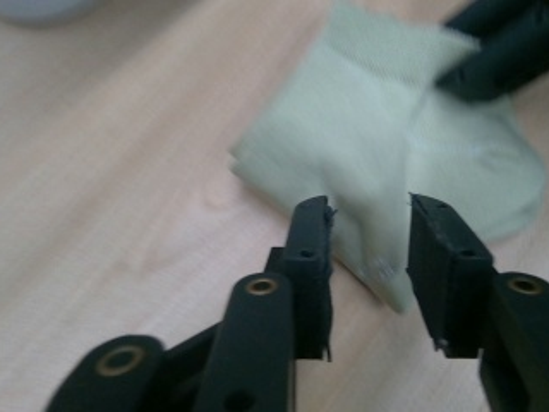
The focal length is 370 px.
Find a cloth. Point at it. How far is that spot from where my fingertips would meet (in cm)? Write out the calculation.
Where the fingertips would meet: pixel (363, 230), depth: about 11.4 cm
Cloth: pixel (359, 138), depth: about 12.6 cm
Ahead = object depth - fingertip depth = 12.6 - 11.4 = 1.2 cm
Right of the fingertips: about 0.0 cm
Down from the fingertips: about -3.0 cm
Straight-line distance = sqrt(ahead^2 + right^2 + down^2) = sqrt(1.2^2 + 0.0^2 + (-3.0)^2) = 3.2 cm
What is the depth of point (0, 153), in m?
0.126
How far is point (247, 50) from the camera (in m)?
0.144
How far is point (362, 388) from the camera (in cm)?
12.2
